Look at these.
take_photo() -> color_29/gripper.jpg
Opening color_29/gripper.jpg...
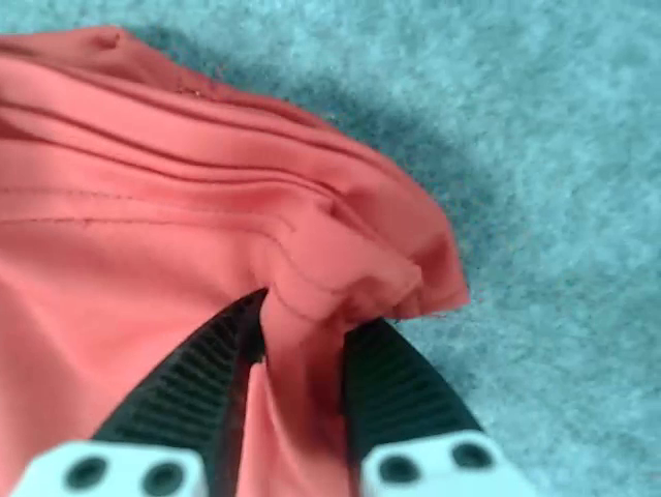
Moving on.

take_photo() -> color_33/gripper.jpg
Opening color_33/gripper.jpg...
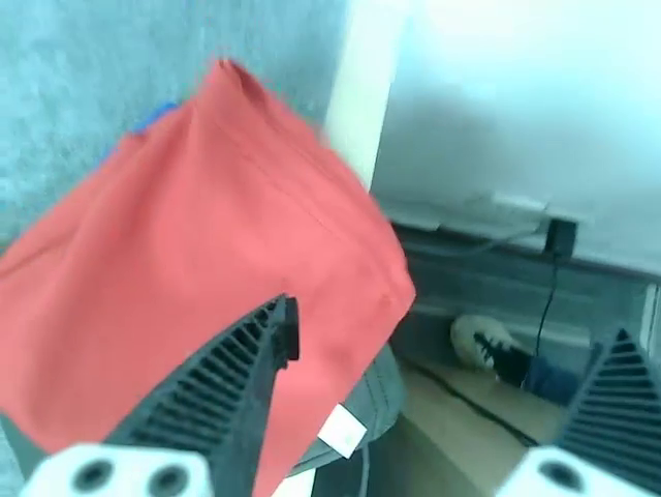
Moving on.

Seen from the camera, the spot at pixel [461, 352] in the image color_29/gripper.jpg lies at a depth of 117 millimeters.
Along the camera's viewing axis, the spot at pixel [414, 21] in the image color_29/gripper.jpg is 97 millimeters out.
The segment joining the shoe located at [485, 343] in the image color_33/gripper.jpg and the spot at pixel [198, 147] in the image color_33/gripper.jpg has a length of 773 millimeters.
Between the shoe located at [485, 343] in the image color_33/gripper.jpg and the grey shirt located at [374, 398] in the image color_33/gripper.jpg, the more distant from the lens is the shoe.
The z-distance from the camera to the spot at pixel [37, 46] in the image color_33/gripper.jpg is 236 millimeters.
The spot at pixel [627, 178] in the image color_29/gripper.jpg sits 94 millimeters from the camera.
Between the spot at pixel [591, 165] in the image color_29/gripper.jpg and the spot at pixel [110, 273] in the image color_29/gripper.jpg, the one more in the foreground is the spot at pixel [591, 165] in the image color_29/gripper.jpg.
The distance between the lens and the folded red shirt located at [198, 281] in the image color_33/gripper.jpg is 227 millimeters.
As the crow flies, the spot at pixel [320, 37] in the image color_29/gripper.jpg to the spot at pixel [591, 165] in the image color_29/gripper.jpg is 63 millimeters.
